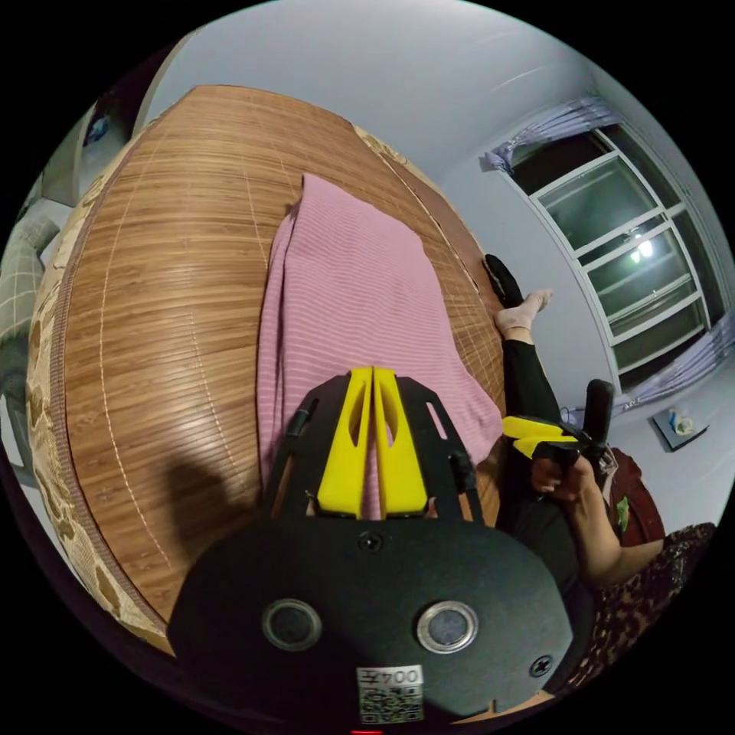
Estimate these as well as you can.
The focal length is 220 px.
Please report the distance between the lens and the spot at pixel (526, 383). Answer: 47.4 centimeters
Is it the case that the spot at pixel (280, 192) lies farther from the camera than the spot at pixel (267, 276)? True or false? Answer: true
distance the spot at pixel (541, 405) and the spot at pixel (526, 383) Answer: 7.4 centimeters
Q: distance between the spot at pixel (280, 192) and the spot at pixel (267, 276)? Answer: 16.3 centimeters
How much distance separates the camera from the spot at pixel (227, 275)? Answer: 14.5 centimeters
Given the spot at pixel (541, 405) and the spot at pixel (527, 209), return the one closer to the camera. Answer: the spot at pixel (541, 405)
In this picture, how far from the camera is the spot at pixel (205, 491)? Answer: 9.6 centimeters
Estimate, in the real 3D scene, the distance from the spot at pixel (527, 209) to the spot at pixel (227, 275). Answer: 252.6 centimeters
